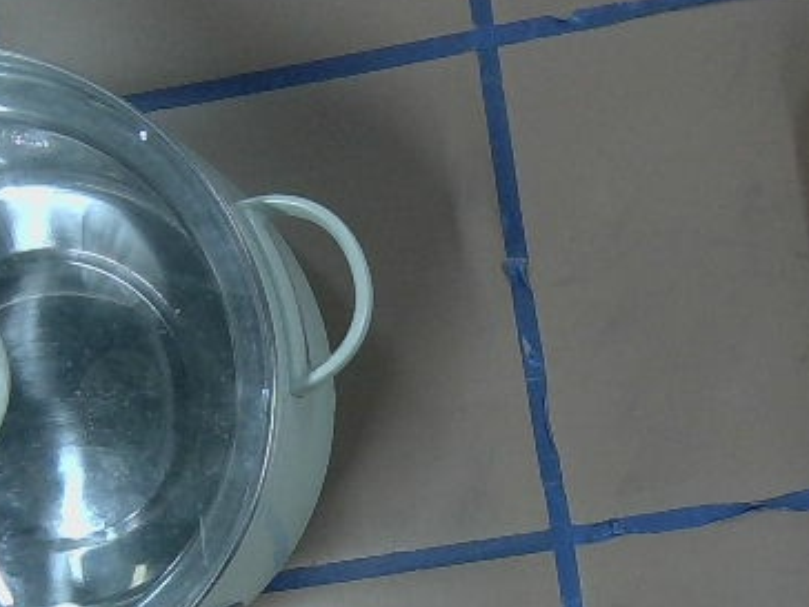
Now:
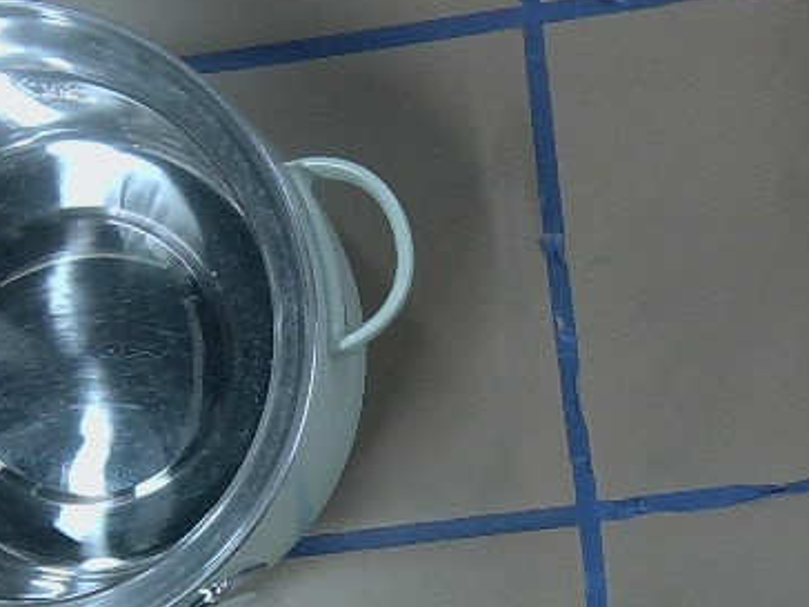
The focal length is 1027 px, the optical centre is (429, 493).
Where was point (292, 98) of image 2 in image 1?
[249, 132]
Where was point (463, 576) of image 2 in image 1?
[440, 606]
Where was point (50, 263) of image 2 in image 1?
[10, 308]
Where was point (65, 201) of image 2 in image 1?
[21, 244]
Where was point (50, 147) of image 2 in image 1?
[0, 192]
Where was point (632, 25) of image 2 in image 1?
[588, 45]
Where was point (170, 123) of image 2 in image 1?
[118, 168]
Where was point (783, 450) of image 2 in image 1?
[757, 467]
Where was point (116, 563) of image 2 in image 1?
out of view
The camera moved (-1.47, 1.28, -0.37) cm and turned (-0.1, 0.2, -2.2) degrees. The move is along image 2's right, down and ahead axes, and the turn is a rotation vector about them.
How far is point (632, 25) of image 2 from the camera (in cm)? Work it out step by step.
In image 1: (588, 45)
Lens distortion: small
Without the rotation = (588, 45) rotated by (0.1, -0.2, 2.2) degrees = (602, 49)
Parallax in x = 602 − 632 = -30 px
Pixels from centre = 602 − 429 = 173 px
Depth = (focal length × move right − pixels from centre × move ahead) ÷ parallax = (1027 × (-1.47) − 173 × (-0.37)) ÷ (-30) = (-1509.69 − (-64.01)) ÷ (-30) = -1445.68 ÷ (-30) = 48.2 cm
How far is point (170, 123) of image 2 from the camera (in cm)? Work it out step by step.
In image 1: (118, 168)
Lens distortion: small
Without the rotation = (118, 168) rotated by (0.1, -0.2, 2.2) degrees = (127, 154)
Parallax in x = 127 − 170 = -43 px
Pixels from centre = 127 − 429 = -302 px
Depth = (focal length × move right − pixels from centre × move ahead) ÷ parallax = (1027 × (-1.47) − (-302) × (-0.37)) ÷ (-43) = (-1509.69 − 111.74) ÷ (-43) = -1621.43 ÷ (-43) = 37.7 cm
